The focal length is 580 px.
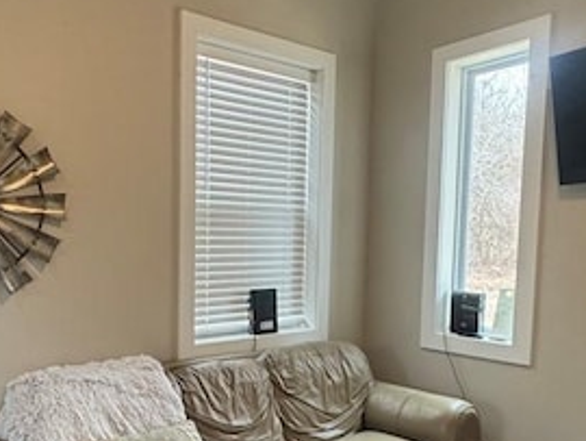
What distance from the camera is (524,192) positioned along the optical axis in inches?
117

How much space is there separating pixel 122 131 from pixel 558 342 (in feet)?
7.13

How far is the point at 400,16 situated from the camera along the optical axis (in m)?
3.52

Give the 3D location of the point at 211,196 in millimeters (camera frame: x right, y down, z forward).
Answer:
(-415, -106, 2861)

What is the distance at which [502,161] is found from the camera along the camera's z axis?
3182 mm

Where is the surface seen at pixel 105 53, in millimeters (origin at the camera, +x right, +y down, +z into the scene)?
(-786, -678, 2407)

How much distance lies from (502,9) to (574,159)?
32.6 inches

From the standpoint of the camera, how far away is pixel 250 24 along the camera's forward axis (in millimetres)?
2974

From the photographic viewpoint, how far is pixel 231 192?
2950mm

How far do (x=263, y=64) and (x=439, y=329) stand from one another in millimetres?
1670

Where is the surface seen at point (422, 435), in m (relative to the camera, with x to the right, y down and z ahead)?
(0.58, 1.01, 2.72)

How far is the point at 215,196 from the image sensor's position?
2879 mm

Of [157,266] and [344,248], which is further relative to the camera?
[344,248]

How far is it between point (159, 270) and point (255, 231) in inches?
26.1

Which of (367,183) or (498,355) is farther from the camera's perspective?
(367,183)

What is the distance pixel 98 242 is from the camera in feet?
7.74

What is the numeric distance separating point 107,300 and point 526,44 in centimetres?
225

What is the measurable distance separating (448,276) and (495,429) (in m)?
0.81

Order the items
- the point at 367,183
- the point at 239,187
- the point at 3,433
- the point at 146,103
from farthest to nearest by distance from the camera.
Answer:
the point at 367,183, the point at 239,187, the point at 146,103, the point at 3,433

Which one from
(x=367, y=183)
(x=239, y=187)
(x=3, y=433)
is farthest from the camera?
(x=367, y=183)

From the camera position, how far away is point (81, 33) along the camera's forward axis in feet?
7.66

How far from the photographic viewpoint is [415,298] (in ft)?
10.9

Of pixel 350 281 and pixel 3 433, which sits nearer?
pixel 3 433
